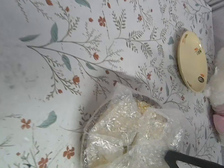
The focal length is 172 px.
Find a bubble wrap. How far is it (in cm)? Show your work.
Location: (140, 130)
Edges: (82, 139), (164, 156)
Apparent size = sqrt((164 - 82)^2 + (156 - 139)^2) = 84 px
Real size ≈ 12.0 cm
Depth = focal length * real size / apparent size = 172 * 12.0 / 84 = 24.6 cm
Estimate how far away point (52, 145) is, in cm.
21.2
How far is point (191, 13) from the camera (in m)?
0.487
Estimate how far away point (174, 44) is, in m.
0.412
